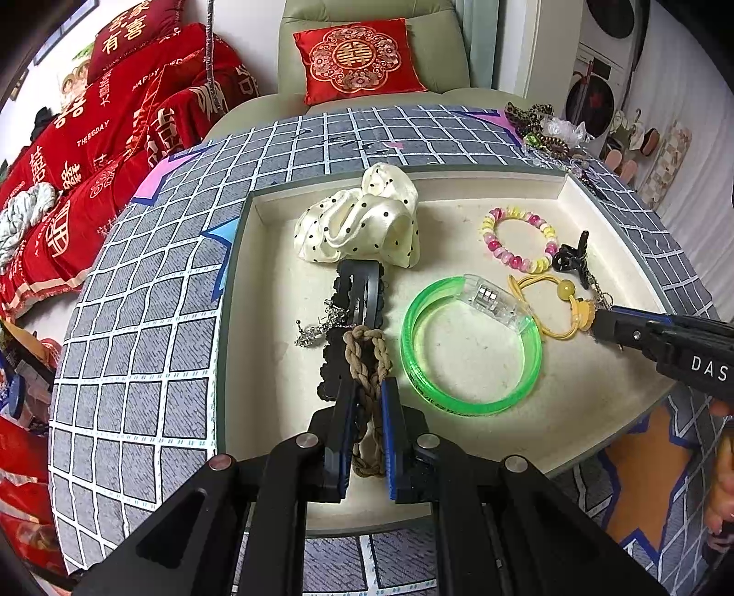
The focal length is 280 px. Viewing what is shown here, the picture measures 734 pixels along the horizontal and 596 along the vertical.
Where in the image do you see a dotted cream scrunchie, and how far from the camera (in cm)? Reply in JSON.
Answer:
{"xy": [363, 220], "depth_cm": 13.3}

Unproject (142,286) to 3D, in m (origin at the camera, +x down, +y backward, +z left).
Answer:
(-0.023, -0.185, 0.195)

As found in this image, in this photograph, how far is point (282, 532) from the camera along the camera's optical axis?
0.044 metres

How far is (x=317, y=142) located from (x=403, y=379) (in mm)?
297

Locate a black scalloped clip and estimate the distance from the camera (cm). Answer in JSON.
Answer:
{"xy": [356, 294], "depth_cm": 15.7}

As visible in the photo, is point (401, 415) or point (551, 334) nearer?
point (401, 415)

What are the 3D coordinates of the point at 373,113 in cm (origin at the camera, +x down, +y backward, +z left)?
(-30.1, -34.9, -0.5)

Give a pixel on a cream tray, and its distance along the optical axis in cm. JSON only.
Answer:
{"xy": [459, 187], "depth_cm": 20.8}

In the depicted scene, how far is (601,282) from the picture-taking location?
17.0 cm

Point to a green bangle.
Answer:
(468, 339)

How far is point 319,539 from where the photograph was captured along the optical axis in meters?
0.100

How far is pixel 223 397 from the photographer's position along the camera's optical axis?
10.8 cm

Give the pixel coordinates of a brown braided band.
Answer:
(365, 361)

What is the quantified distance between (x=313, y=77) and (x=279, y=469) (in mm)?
1051

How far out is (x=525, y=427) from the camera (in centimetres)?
12.2

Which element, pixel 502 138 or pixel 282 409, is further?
pixel 502 138

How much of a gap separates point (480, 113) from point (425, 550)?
544mm

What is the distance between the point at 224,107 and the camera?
2.469 ft

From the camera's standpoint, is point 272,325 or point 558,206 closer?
point 272,325

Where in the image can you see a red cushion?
[358, 60]

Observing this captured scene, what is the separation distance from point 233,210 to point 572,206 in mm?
324

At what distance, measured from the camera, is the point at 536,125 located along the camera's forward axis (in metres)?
0.305

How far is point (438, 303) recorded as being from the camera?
0.526ft
